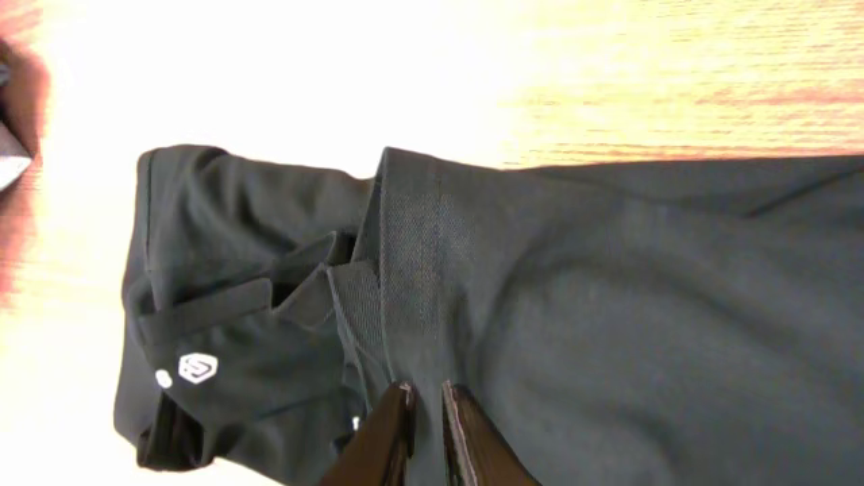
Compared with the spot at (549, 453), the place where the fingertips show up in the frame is higher.
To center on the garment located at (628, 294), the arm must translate right.
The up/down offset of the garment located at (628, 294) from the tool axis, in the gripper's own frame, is 0.02m down.
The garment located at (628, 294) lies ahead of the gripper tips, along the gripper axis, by 0.08m.
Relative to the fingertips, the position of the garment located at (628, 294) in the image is higher.
